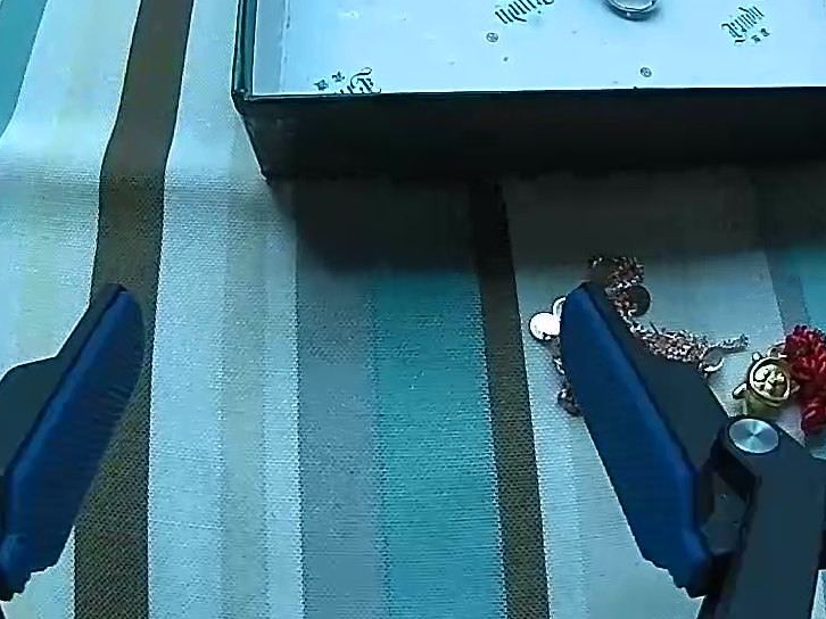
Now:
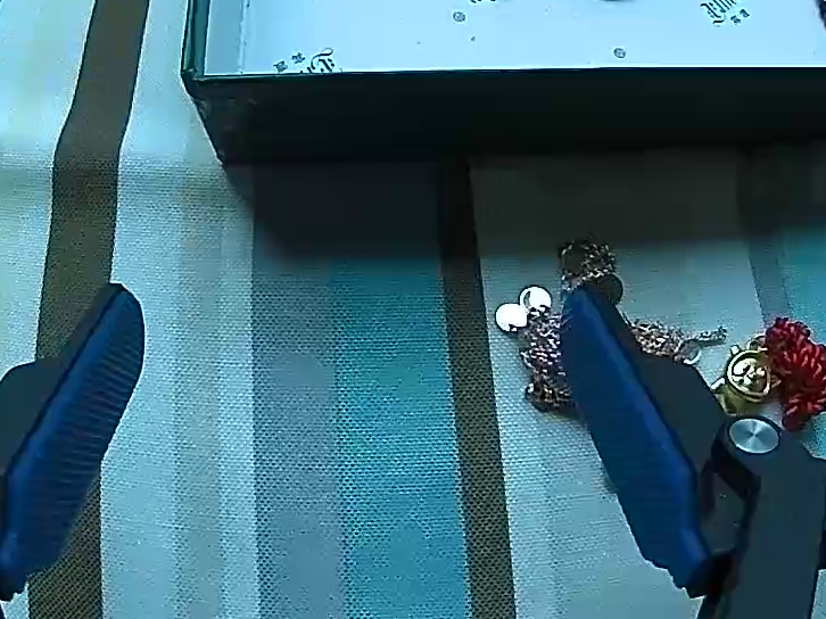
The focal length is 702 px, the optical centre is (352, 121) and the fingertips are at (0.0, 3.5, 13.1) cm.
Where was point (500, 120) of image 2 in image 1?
[533, 138]
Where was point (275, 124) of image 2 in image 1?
[317, 142]
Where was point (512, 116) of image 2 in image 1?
[545, 135]
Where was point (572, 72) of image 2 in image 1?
[600, 92]
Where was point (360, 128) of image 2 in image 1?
[397, 145]
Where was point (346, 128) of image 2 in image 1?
[384, 145]
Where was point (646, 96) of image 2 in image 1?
[671, 114]
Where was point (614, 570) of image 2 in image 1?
[633, 566]
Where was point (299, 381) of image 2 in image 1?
[341, 389]
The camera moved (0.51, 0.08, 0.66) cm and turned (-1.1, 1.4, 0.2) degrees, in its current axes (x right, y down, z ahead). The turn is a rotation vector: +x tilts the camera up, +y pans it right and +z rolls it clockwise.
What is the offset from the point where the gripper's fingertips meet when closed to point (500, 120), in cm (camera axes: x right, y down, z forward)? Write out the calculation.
Match in image 1: (533, 138)
Lens distortion: too large to triangulate
Estimated depth ≈ 14.5 cm
Right of the camera = (x - centre x) · depth / focal length = (500 - 352) · 14.5 / 702 = 3.1 cm
Down from the camera = (y - centre y) · depth / focal length = (120 - 121) · 14.5 / 702 = 0.0 cm
From the fingertips = (right, down, depth) - fingertips = (3.1, 0.0, 14.5) - (0.0, 3.5, 13.1) = (3.1, -3.5, 1.4) cm
Between the fingers? no
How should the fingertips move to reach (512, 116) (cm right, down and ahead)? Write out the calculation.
Match in image 1: (545, 135)
Lens distortion: too large to triangulate
Estimated depth ≈ 14.4 cm
Right of the camera = (x - centre x) · depth / focal length = (512 - 352) · 14.4 / 702 = 3.3 cm
Down from the camera = (y - centre y) · depth / focal length = (116 - 121) · 14.4 / 702 = -0.1 cm
From the fingertips = (right, down, depth) - fingertips = (3.3, -0.1, 14.4) - (0.0, 3.5, 13.1) = (3.3, -3.6, 1.3) cm
Between the fingers? no
